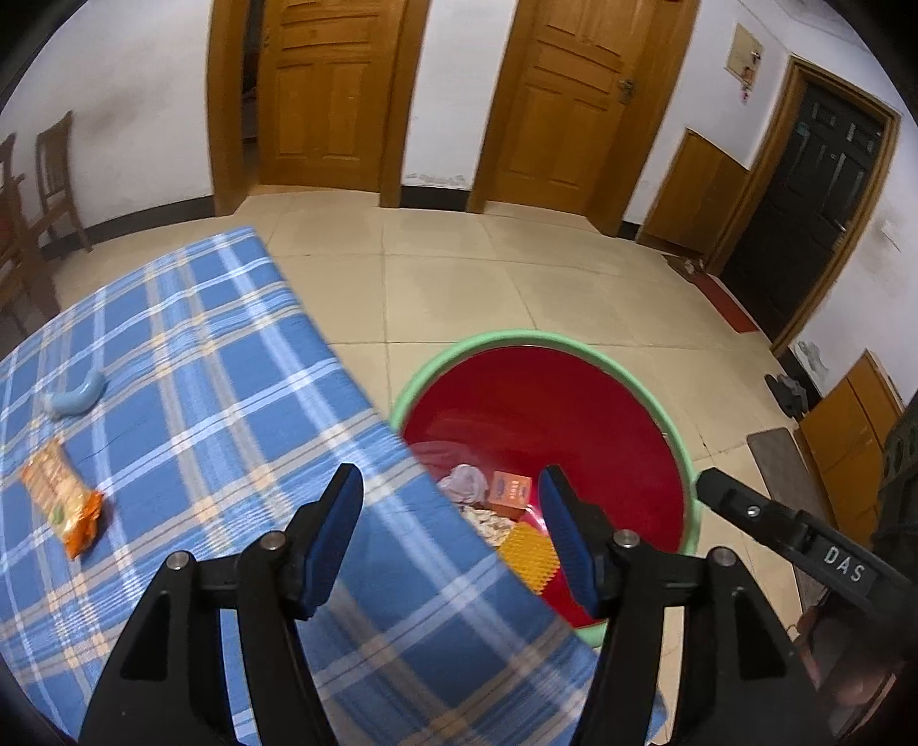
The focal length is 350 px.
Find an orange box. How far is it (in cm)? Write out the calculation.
Position in the image: (509, 491)
Opposite edges: (501, 516), (516, 474)
Span in pixels = √((516 − 501)² + (516 − 474)²) = 45 px
Real span ≈ 5.6 cm
Depth = focal length × real span / span in pixels = 350 × 5.6 / 45 = 43.6 cm
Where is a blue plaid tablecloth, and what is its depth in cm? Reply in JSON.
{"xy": [230, 373], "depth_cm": 19.7}
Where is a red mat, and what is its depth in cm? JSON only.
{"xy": [726, 304], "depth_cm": 178.8}
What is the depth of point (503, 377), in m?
0.32
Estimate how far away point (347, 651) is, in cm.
11.5
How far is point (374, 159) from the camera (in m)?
1.58
